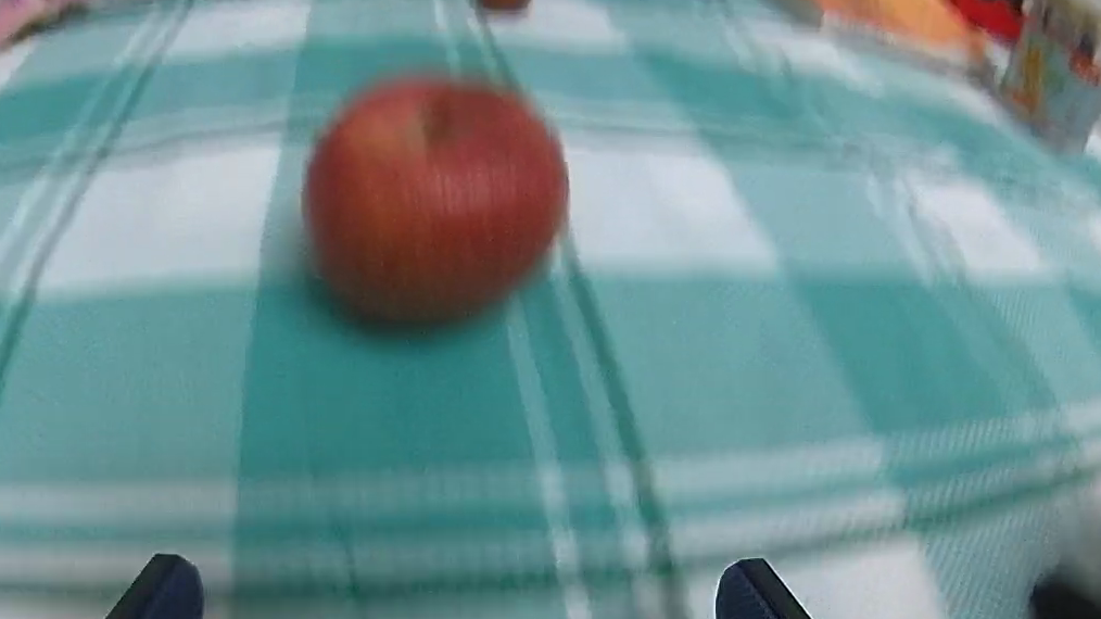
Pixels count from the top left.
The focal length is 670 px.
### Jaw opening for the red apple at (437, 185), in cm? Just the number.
6.4

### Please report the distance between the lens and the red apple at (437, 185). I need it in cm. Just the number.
14.6

